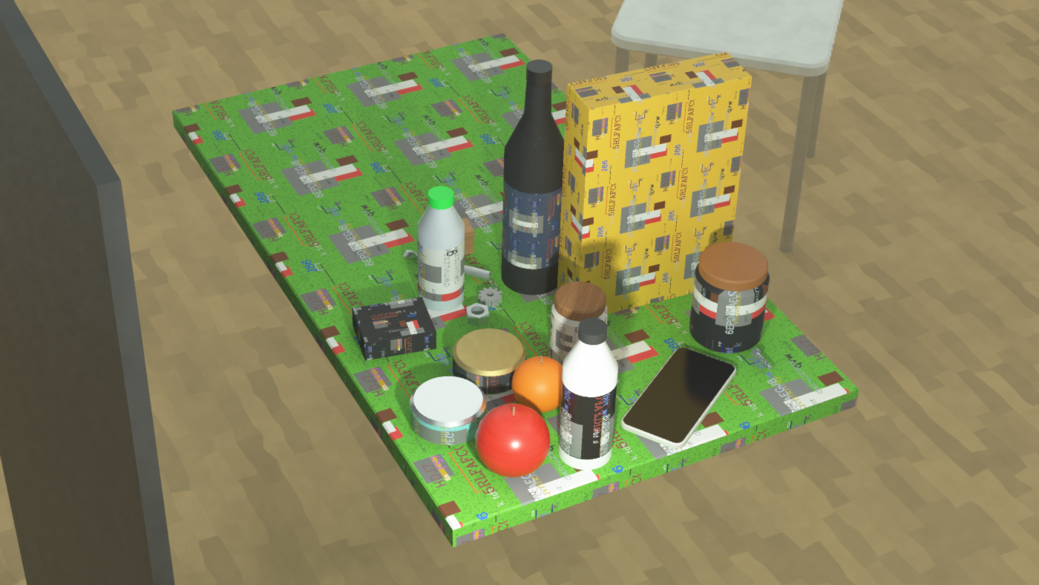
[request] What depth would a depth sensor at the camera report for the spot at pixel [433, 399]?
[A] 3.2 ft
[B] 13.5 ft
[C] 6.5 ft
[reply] [C]
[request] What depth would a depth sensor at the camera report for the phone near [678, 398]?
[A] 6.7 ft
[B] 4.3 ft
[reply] [A]
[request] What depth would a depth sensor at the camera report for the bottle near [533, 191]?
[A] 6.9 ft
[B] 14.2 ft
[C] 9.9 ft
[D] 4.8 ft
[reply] [A]
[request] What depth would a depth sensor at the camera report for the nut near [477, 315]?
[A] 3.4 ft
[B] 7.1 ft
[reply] [B]
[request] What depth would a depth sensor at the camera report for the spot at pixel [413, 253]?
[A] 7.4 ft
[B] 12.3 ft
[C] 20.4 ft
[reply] [A]
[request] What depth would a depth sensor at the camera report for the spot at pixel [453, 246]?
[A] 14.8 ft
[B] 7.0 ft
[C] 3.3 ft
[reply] [B]
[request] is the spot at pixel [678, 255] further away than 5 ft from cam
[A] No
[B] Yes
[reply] [B]
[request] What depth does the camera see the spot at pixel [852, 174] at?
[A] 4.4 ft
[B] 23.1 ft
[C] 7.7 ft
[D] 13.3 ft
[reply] [D]
